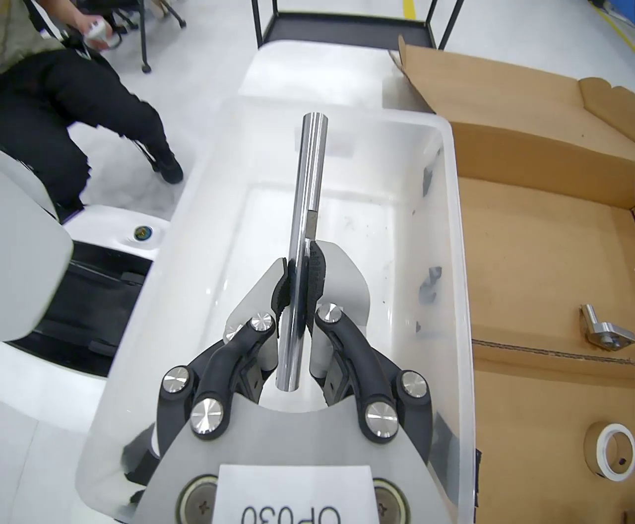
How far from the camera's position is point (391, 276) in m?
0.24

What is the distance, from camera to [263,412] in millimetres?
62

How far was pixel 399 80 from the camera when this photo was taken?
0.35m

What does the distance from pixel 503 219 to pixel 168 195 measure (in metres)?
1.24

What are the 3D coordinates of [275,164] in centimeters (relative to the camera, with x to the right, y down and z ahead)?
(-3.2, -10.1, 26.7)

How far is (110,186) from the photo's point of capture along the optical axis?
1.15 m

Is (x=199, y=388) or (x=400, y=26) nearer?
(x=199, y=388)

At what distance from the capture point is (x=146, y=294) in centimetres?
16.5

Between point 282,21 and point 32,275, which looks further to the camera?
point 282,21

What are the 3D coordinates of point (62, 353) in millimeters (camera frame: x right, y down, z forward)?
(-526, 211, 513)

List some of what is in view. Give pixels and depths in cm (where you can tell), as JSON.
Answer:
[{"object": "clear plastic bin", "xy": [454, 237]}, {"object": "shiny metal rod", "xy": [309, 174], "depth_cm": 12.4}]

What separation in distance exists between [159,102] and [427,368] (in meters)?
1.81

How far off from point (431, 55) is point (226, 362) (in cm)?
51.2

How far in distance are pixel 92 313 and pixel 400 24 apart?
63.57 inches

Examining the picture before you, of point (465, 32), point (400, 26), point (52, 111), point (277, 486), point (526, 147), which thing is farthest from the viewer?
point (465, 32)

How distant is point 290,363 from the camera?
120 millimetres

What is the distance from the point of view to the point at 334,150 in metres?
0.24

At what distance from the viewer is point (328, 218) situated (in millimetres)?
268
